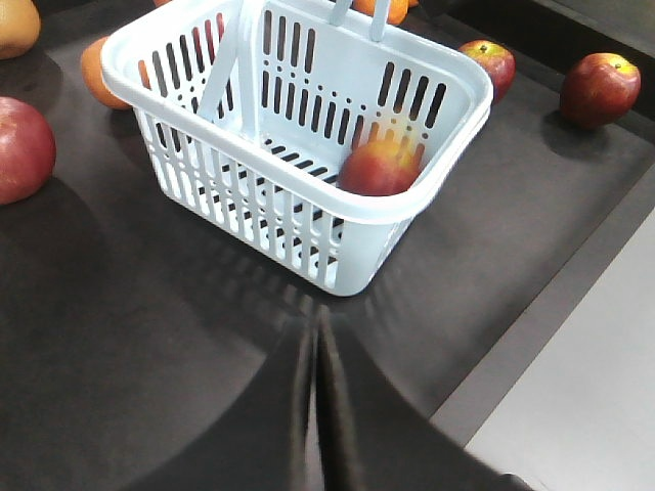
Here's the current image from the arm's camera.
Give the depth of point [335, 284] relative to the camera. I need it in cm.
It's about 41.3cm away.
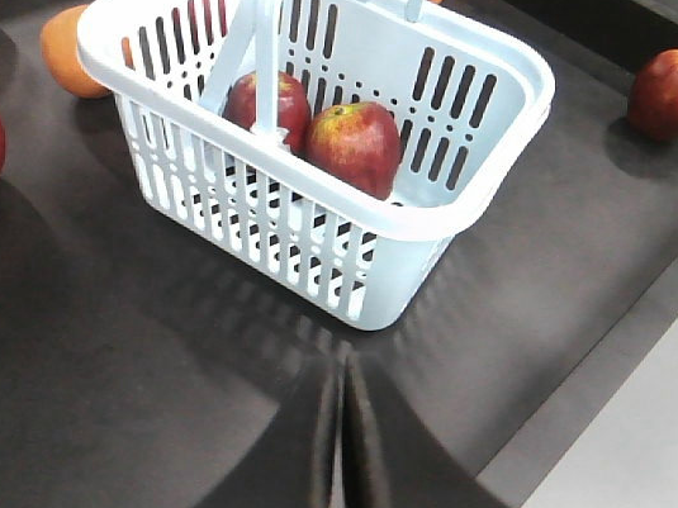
Give the depth of point [128, 494] relative to the camera. I need it in cm.
It's about 35.4cm away.
